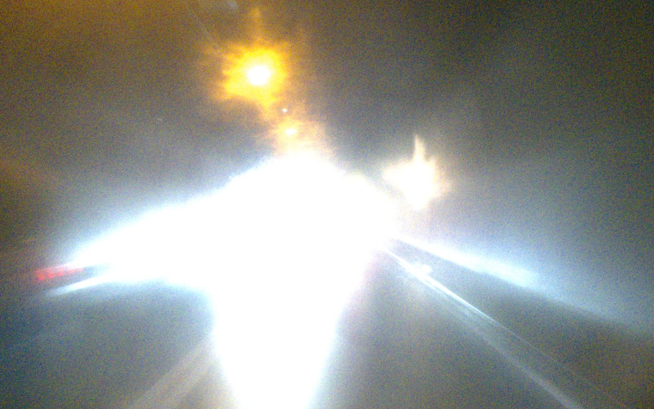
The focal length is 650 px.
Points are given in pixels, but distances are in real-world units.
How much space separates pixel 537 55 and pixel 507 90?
7.87 ft

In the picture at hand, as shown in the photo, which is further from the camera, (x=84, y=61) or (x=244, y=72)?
(x=244, y=72)

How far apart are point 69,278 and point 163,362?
1.61 meters

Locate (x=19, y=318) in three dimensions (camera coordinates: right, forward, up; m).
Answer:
(-1.98, 4.28, -0.70)

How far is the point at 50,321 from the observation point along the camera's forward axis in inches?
180

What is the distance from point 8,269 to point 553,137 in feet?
30.1

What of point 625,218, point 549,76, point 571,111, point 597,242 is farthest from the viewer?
point 549,76

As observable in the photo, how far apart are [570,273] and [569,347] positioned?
3.38 metres

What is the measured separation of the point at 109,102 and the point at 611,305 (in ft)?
46.8

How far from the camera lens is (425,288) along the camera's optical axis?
1420 centimetres

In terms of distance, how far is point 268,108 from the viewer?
2207 centimetres

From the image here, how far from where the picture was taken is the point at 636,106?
7.93m

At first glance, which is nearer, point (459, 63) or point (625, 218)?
point (625, 218)

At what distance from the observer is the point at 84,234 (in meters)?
5.49

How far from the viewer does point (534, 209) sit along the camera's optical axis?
12.1m

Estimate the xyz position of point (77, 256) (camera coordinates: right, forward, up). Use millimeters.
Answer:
(-2021, 5364, -404)

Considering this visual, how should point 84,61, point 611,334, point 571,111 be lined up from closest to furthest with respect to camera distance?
point 611,334
point 571,111
point 84,61

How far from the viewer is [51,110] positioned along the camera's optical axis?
49.9ft

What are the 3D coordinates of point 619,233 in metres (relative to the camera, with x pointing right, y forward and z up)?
(3.86, 8.42, -0.37)

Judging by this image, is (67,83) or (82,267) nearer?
(82,267)

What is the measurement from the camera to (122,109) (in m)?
19.0

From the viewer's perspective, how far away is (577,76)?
9520 millimetres

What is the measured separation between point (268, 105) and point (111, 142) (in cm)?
529
